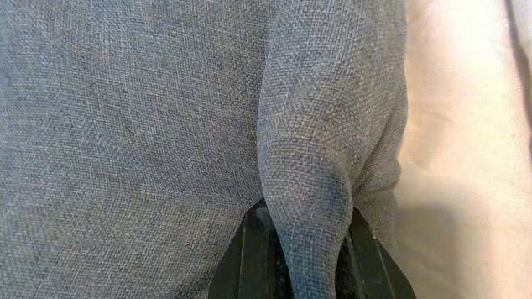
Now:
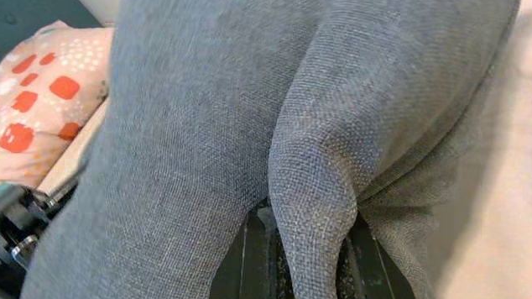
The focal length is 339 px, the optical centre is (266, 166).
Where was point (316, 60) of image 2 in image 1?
moved
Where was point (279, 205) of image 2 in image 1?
moved
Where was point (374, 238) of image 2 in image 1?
on the gripper
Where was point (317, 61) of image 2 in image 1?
moved
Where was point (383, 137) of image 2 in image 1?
moved
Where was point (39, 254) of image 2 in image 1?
out of view
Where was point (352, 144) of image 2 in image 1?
moved
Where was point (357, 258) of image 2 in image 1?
on the gripper
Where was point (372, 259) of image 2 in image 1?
on the gripper
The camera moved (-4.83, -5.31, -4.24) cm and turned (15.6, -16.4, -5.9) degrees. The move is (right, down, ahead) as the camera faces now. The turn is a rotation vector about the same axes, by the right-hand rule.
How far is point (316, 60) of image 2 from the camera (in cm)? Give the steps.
Match in image 1: it moved, so can't triangulate
Estimated depth ≈ 8.5 cm
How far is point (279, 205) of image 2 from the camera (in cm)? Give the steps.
Match in image 1: it moved, so can't triangulate
Estimated depth ≈ 7.5 cm
